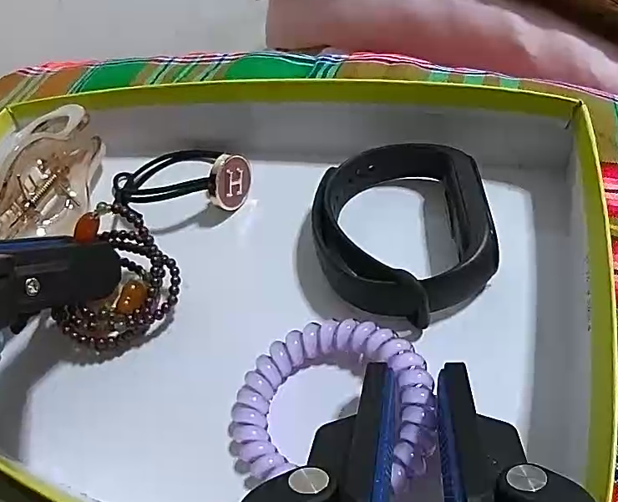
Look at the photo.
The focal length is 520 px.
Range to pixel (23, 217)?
about 18.1 centimetres
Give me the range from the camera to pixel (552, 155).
about 15.5 centimetres
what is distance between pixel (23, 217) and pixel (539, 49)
about 29.4 centimetres
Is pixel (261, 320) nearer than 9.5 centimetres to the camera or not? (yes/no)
no
